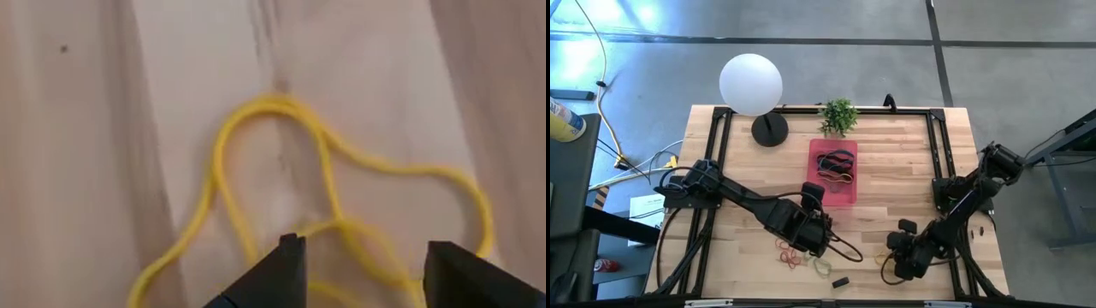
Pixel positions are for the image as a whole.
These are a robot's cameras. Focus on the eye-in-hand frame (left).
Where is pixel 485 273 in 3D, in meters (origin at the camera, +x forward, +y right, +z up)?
(0.077, 0.038, -0.022)

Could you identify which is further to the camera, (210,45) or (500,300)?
(210,45)

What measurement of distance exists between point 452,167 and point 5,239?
0.139m

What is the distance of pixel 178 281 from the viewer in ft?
0.438

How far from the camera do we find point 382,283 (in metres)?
0.117

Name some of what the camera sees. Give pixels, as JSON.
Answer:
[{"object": "yellow band", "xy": [342, 224]}]

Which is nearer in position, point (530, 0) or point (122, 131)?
point (530, 0)

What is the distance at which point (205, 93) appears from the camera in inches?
5.51

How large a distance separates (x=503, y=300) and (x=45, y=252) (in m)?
0.133

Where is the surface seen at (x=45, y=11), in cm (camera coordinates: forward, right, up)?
(16.0, -7.4, 4.6)

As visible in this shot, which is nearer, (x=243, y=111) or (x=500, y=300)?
(x=500, y=300)

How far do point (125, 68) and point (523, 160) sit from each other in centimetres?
12.0

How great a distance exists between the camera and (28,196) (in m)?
0.152

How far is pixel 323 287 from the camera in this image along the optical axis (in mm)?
121

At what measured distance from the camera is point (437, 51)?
122mm

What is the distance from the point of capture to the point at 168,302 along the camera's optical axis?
133 millimetres

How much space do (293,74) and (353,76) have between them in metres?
0.018

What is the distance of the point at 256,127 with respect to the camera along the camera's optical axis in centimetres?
13.4
